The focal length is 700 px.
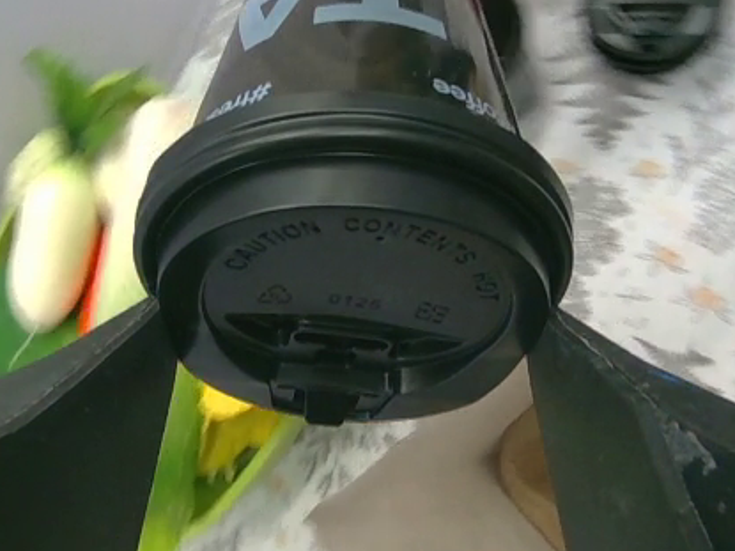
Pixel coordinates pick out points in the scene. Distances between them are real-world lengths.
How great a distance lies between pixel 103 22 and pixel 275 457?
0.412 m

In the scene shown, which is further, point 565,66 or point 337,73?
point 565,66

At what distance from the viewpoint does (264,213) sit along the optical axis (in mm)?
110

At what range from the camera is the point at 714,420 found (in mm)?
85

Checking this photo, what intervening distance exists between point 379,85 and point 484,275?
0.038 metres

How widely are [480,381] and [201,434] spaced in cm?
36.8

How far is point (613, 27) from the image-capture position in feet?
1.511

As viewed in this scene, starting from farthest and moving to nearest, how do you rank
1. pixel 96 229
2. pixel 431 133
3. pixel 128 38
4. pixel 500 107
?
pixel 128 38, pixel 96 229, pixel 500 107, pixel 431 133

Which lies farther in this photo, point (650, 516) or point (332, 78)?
point (332, 78)

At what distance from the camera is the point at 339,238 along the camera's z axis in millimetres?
115

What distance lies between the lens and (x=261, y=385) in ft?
0.507

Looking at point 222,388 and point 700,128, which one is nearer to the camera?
point 222,388

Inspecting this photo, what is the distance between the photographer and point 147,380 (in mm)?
127

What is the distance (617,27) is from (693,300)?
0.188m

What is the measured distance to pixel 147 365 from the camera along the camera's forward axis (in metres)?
0.127

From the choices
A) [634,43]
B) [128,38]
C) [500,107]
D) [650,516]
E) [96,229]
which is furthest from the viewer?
[128,38]

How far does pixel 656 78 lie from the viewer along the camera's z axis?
18.87 inches

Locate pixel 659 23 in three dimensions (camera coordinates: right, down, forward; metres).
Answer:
(0.194, -0.167, 0.451)

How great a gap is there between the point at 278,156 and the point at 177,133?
1.336 ft

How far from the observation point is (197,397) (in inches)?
18.75

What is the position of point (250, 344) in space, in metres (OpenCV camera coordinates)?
(-0.025, 0.014, 0.147)

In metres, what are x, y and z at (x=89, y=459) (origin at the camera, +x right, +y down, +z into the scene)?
(-0.040, 0.026, 0.101)

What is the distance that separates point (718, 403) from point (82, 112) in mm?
540
